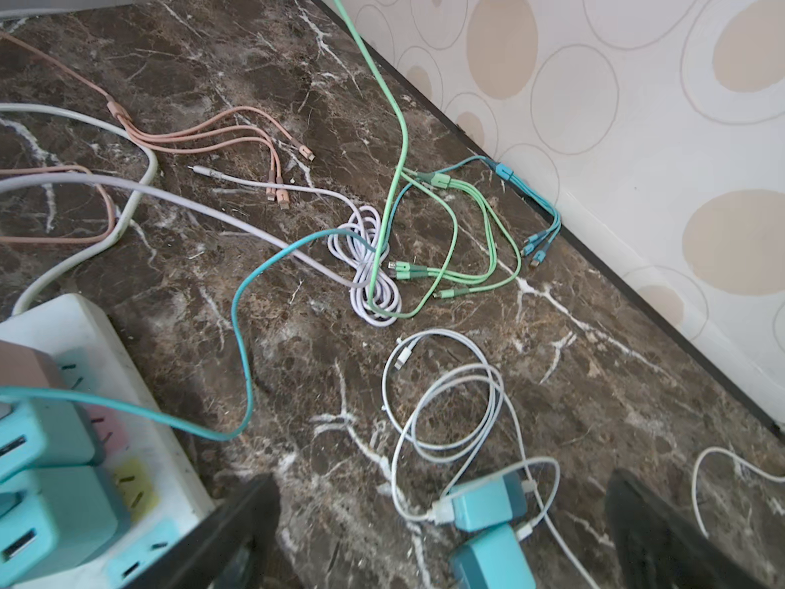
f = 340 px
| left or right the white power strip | left |
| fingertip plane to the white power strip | 5.3 in |
